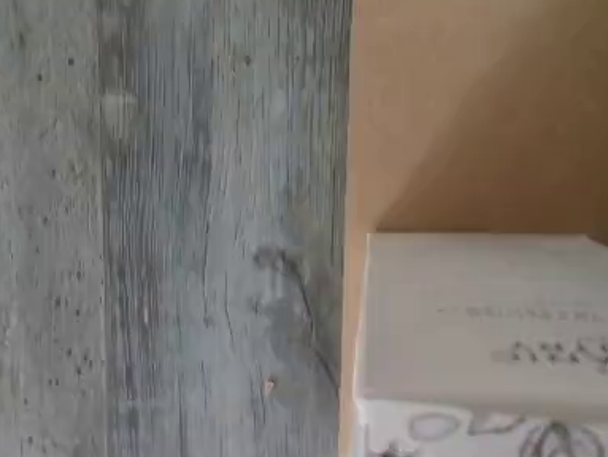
the pale board at (537,127) z distance from camera (centimetres): 28.1
the surface at (30,126) depth (centimetres): 35.7
depth at the surface at (542,365) (centimetres): 11.8
d(the surface at (30,126), the pale board at (537,127)) (centimetres): 18.6
depth reading for the surface at (102,132) (centimetres): 35.7
distance camera to the surface at (353,76) (centimetres): 28.4
the surface at (592,278) distance to camera (centimetres): 19.3
